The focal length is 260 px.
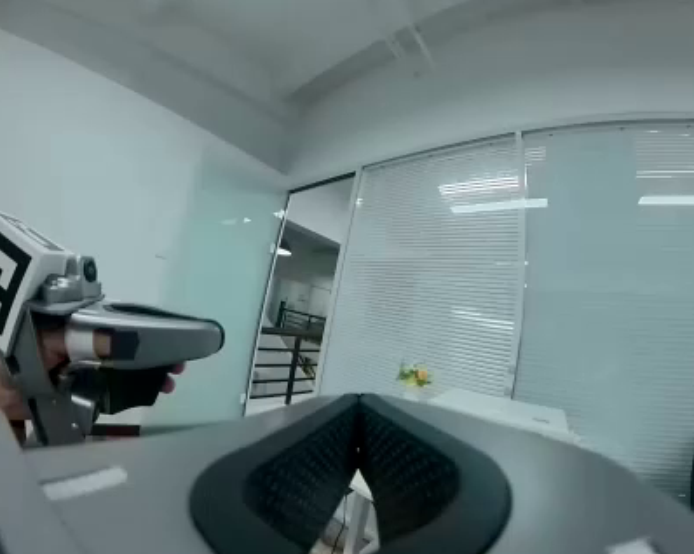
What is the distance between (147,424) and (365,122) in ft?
9.45

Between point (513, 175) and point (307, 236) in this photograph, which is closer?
point (513, 175)

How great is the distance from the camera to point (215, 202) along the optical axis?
6.471 feet

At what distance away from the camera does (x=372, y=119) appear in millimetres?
1861

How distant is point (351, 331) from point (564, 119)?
5.392 ft

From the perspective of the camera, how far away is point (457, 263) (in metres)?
1.23

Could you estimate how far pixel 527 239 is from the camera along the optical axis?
1.02 m

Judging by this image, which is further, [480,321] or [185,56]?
[185,56]

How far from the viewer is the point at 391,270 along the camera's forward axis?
1.48m

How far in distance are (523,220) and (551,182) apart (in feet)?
0.77

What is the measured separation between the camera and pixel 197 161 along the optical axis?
185.3 cm

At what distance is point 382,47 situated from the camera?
1.82 meters

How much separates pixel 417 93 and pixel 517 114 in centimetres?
77.9

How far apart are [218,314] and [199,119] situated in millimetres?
1661

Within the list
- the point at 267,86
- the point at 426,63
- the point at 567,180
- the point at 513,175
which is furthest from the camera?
the point at 267,86

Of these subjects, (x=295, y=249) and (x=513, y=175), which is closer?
(x=513, y=175)

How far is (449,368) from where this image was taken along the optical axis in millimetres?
1143

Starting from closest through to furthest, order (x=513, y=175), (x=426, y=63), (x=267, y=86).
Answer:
(x=513, y=175), (x=426, y=63), (x=267, y=86)

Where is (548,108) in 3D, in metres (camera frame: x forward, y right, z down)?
(1.019, 1.052, -0.882)

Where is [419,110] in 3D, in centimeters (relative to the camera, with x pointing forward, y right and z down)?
(158.1, 49.0, -114.3)

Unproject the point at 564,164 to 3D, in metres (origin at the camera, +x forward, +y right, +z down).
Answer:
(0.948, 1.008, -0.521)

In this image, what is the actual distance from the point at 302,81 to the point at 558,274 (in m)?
2.62

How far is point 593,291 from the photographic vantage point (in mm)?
799
